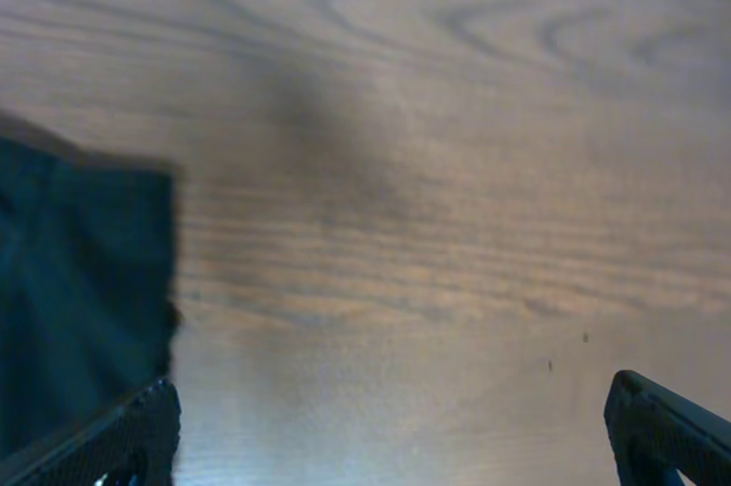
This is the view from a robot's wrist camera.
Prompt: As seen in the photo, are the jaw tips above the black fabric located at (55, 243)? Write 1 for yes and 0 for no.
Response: 0

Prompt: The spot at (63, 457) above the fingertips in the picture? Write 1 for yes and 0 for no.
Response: 0

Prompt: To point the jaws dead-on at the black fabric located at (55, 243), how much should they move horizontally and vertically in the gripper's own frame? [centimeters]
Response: left 17.1, down 3.3

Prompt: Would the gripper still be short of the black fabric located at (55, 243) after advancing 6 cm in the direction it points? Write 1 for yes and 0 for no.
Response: 1

